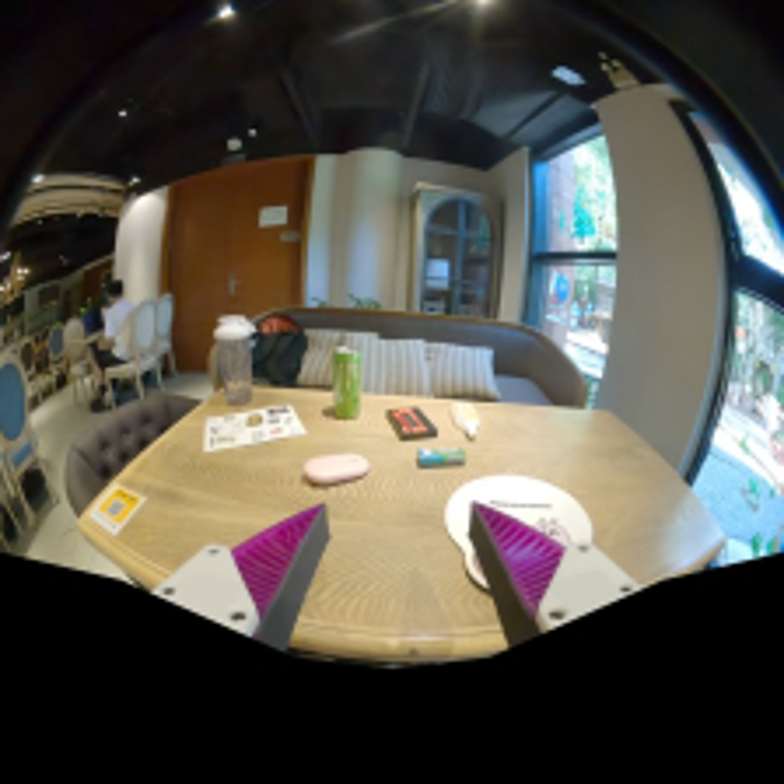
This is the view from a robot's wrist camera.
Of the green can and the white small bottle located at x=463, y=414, the green can is taller.
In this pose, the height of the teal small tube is 2.2 centimeters.
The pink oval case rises 2.0 centimeters from the work surface.
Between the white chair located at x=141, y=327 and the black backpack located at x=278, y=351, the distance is 171.5 centimeters.
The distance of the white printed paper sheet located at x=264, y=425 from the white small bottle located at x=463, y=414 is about 43.4 centimeters.
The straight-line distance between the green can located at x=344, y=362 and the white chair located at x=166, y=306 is 306.9 centimeters.
